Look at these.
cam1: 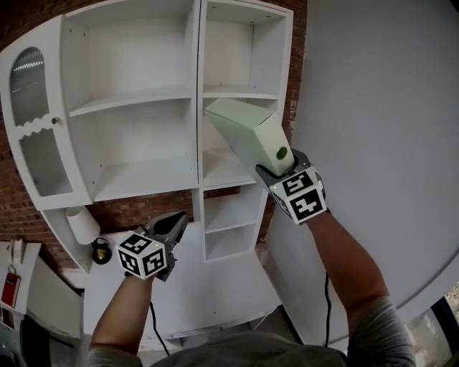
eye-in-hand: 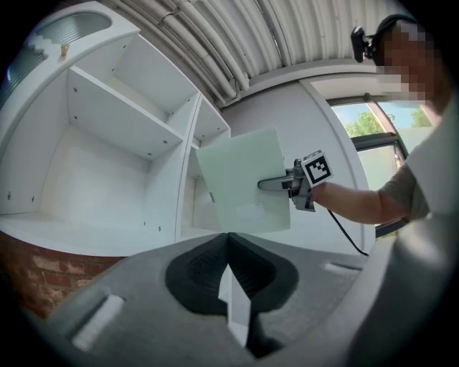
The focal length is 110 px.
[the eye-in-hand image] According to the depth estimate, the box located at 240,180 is 31 cm from the camera.
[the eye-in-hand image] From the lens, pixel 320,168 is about 21 cm away.
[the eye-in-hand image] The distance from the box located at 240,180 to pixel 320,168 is 21 cm.
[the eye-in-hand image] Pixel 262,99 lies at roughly 101 cm from the camera.
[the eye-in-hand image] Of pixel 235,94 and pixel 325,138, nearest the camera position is pixel 325,138.
